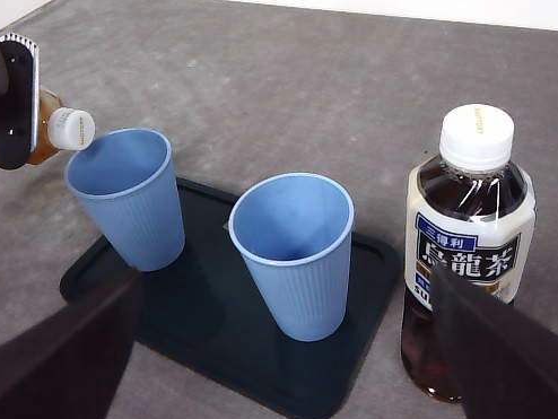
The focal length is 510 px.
Asked which side of the bottle @ x=471, y=200 the blue cup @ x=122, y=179 is on, which answer would be the truth, left or right? Answer: Left.
Which word wrongly describes where the bottle @ x=471, y=200 is relative to the blue cup, left or right? Answer: Left.
Comparing closeness to the camera, which of these claims is a mistake: the bottle @ x=471, y=200 is nearer or the blue cup is nearer? Answer: The blue cup is nearer.
